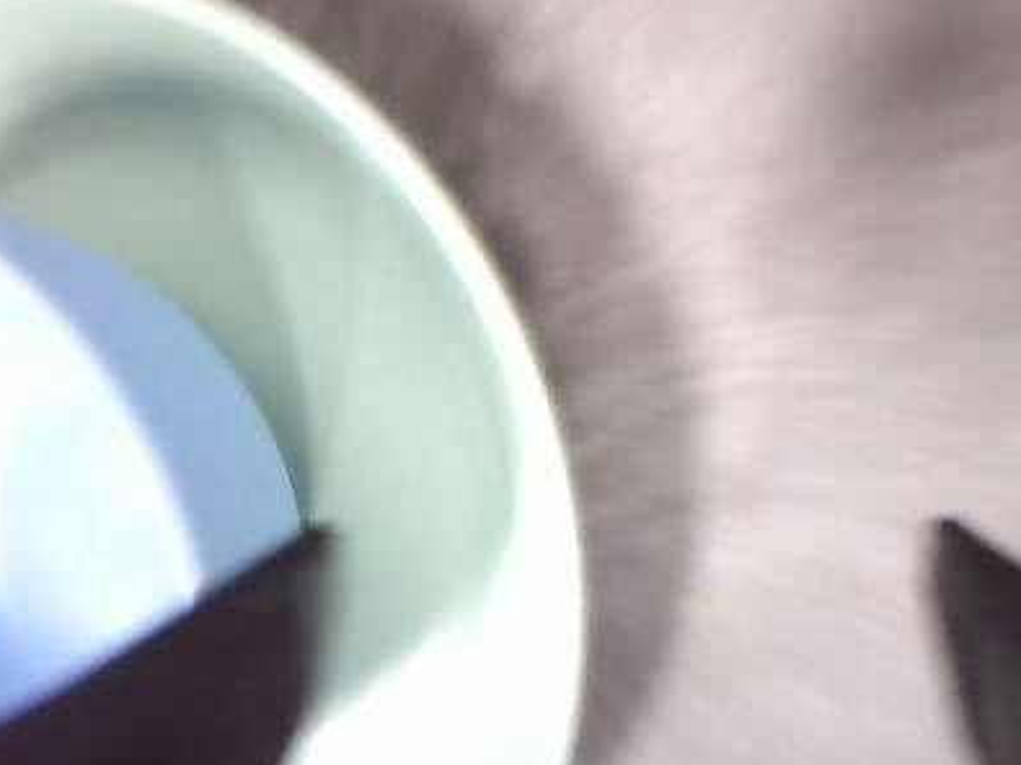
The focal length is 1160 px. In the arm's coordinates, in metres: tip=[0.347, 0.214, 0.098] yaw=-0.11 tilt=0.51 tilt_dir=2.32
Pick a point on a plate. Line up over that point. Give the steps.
Plate: pixel (99, 99)
Spot straight below the gripper: (791, 451)
Error right in the picture ≈ -0.130 m
Error up in the picture ≈ 0.057 m
Picture right, in the arm's axes = (cos(yaw), sin(yaw)) = (cos(-0.11), sin(-0.11)) = (0.994, -0.110)
Picture up, in the arm's axes = (-sin(yaw), cos(yaw)) = (0.110, 0.994)
Move = error right · picture right + error up · picture up = -0.130 · (0.994, -0.110) + 0.057 · (0.110, 0.994) = (-0.123, 0.071) m
New position = tip + move = (0.347, 0.214) + (-0.123, 0.071) = (0.224, 0.285) m
Length of the move = √((-0.123)² + 0.071²) = 0.142 m
Lined up before moving (within 0.02 m)? 0.142 ≥ 0.02, so no
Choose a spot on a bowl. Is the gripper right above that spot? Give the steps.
Bowl: pixel (34, 463)
Spot straight below the gripper: (791, 451)
Error right in the picture ≈ -0.141 m
Error up in the picture ≈ -0.012 m
Picture right, in the arm's axes = (cos(yaw), sin(yaw)) = (cos(-0.11), sin(-0.11)) = (0.994, -0.110)
Picture up, in the arm's axes = (-sin(yaw), cos(yaw)) = (0.110, 0.994)
Move = error right · picture right + error up · picture up = -0.141 · (0.994, -0.110) + (-0.012) · (0.110, 0.994) = (-0.141, 0.004) m
New position = tip + move = (0.347, 0.214) + (-0.141, 0.004) = (0.206, 0.218) m
Length of the move = √((-0.141)² + 0.004²) = 0.141 m
Lined up (within 0.02 m)? 0.141 ≥ 0.02, so no
